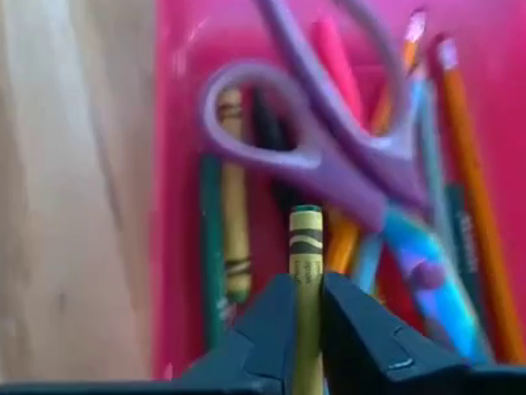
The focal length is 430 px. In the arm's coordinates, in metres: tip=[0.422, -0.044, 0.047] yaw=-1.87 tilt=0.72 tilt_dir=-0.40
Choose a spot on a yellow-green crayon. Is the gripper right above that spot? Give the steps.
Yellow-green crayon: at (306, 294)
Going straight down, the gripper lands at: (280, 314)
Error right in the picture ≈ -0.002 m
Error up in the picture ≈ -0.004 m
Picture right, in the arm's axes = (cos(yaw), sin(yaw)) = (cos(-1.87), sin(-1.87)) = (-0.295, -0.956)
Picture up, in the arm's axes = (-sin(yaw), cos(yaw)) = (0.956, -0.295)
Move = error right × picture right + error up × picture up = -0.002 × (-0.295, -0.956) + (-0.004) × (0.956, -0.295) = (-0.003, 0.003) m
New position = tip + move = (0.422, -0.044) + (-0.003, 0.003) = (0.419, -0.041) m
Length of the move = √((-0.003)² + 0.003²) = 0.004 m
Lined up (within 0.02 m)? 0.004 < 0.02, so yes
